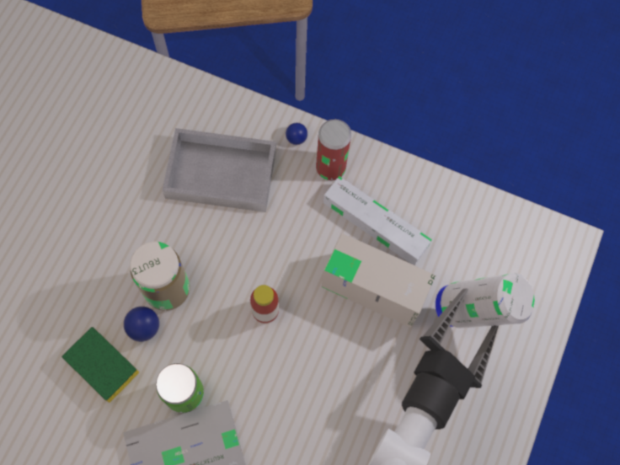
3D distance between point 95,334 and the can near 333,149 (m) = 0.48
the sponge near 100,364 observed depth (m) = 1.25
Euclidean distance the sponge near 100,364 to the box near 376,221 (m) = 0.50
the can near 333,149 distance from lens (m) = 1.28
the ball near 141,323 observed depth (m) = 1.25
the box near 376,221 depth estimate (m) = 1.34
